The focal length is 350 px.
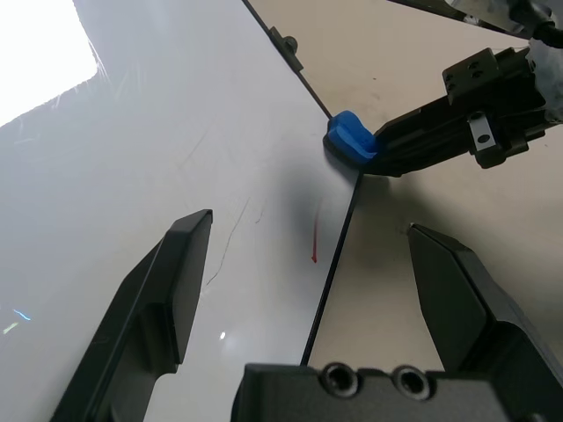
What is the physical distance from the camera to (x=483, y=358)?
0.084 metres

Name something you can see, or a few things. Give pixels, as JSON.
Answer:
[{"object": "small black knob", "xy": [288, 45]}]

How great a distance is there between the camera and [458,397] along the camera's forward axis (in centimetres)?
5.7

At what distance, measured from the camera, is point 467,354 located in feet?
0.279

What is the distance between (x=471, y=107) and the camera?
212mm
